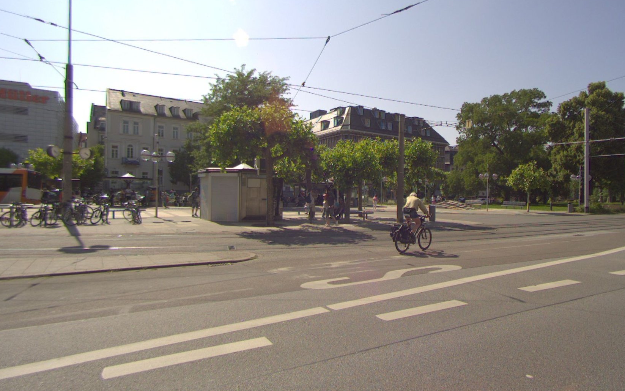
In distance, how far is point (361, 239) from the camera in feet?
46.2

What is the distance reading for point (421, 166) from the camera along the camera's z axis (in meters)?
22.3

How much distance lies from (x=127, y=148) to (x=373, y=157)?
5464 cm

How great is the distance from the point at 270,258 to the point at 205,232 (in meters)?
7.06

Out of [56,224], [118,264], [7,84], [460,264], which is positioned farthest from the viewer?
[7,84]

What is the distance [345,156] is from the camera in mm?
20837

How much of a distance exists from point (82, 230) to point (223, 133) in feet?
22.8

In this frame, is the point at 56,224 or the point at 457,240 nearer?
the point at 457,240

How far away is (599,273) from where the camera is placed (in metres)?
7.28

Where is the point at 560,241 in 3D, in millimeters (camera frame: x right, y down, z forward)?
(8812, 1573, 12805)

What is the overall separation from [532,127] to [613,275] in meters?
60.2

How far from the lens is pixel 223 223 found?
62.5 feet

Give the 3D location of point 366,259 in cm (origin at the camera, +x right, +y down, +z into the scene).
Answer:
(135, 154, 933)

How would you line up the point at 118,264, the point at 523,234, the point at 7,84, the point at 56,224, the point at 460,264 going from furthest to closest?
the point at 7,84, the point at 56,224, the point at 523,234, the point at 118,264, the point at 460,264

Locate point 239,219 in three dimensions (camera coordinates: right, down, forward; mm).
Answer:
(-3901, 1207, 20257)

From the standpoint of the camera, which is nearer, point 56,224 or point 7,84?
point 56,224

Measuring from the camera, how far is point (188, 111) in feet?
229

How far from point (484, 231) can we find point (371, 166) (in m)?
6.77

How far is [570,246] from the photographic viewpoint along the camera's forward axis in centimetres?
1157

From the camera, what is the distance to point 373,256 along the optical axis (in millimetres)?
9781

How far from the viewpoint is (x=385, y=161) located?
863 inches

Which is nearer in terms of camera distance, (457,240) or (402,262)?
(402,262)

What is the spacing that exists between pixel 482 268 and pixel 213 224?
44.5ft
